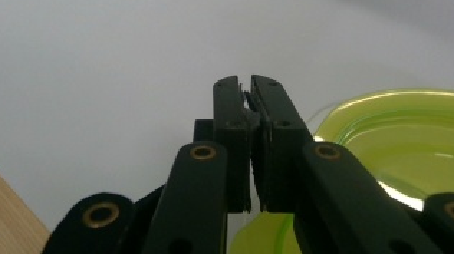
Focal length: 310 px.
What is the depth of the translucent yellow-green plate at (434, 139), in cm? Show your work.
Physical size ~ 4.4 cm
Opposite edges: (414, 200), (441, 91)
Size in the image = sqrt((441 - 414)**2 + (200 - 91)**2) = 112 px
Distance = focal length * physical size / size in the image = 310 * 4.4 / 112 = 12.2 cm
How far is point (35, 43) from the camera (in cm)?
21.3
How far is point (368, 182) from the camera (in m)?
0.061
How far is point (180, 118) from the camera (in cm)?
17.4
